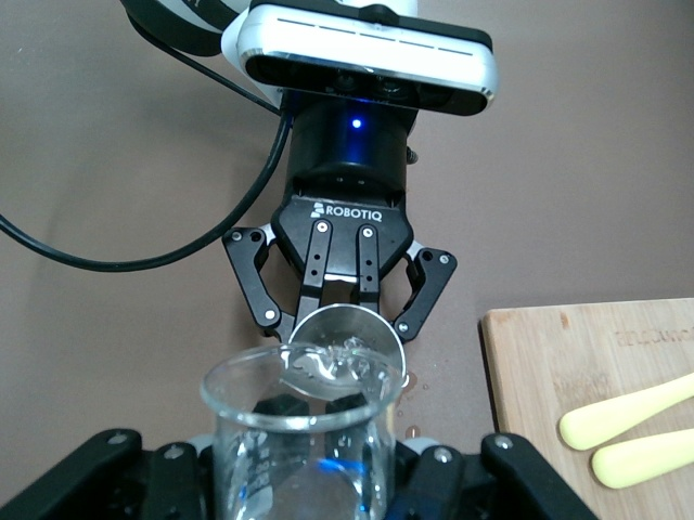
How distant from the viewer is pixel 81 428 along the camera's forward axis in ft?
0.926

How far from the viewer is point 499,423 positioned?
27.2 cm

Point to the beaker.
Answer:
[298,432]

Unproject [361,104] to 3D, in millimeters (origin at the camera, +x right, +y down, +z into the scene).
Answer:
(7, -90, 240)

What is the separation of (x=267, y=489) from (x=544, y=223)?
310 millimetres

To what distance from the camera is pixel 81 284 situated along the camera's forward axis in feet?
1.066

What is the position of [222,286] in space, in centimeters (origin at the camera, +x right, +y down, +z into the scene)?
(-9.7, 1.9, 32.2)

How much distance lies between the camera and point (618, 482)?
0.242 m

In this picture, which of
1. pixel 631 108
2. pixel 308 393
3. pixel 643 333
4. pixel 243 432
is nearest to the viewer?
pixel 243 432

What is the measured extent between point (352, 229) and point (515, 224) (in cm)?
16.4

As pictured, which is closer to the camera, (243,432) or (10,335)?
(243,432)

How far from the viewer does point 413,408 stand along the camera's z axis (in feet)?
0.930

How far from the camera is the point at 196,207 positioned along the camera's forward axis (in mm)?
351

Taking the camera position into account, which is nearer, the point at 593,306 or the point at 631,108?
the point at 593,306

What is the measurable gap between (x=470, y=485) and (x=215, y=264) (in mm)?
271

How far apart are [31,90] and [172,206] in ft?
0.695

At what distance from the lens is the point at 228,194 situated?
0.355 metres

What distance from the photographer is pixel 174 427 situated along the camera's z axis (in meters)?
0.282
